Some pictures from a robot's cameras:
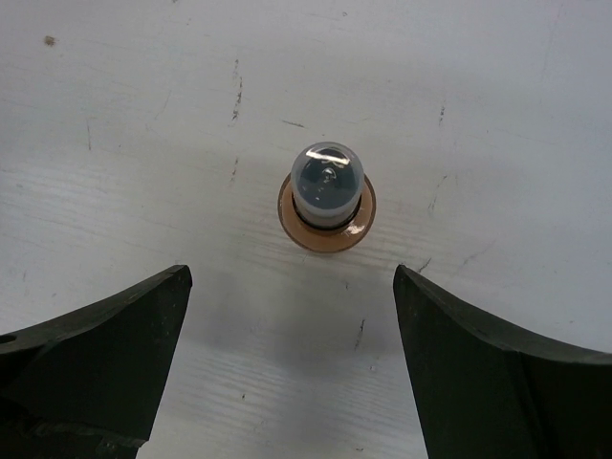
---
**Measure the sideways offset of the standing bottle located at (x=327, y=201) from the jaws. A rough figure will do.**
Estimate: 12 mm right.

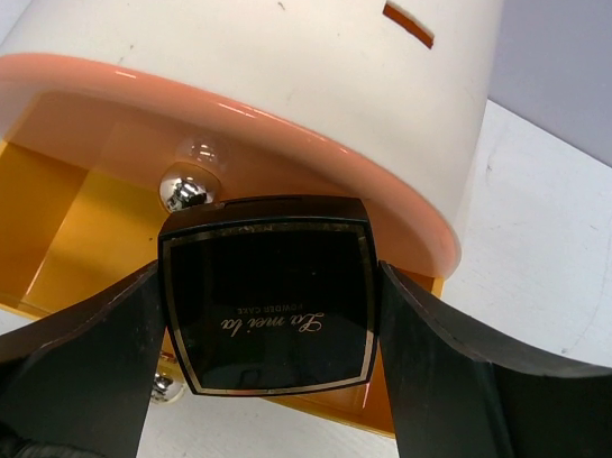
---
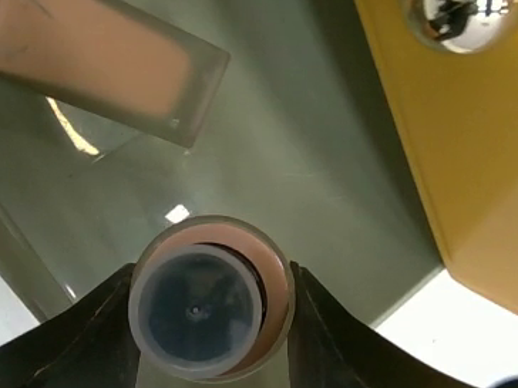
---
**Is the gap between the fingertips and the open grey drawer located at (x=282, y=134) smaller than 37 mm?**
no

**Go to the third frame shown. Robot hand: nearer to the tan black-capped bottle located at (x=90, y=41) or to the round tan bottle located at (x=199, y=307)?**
the round tan bottle

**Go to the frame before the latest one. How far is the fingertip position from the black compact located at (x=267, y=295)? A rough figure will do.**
17 mm away.

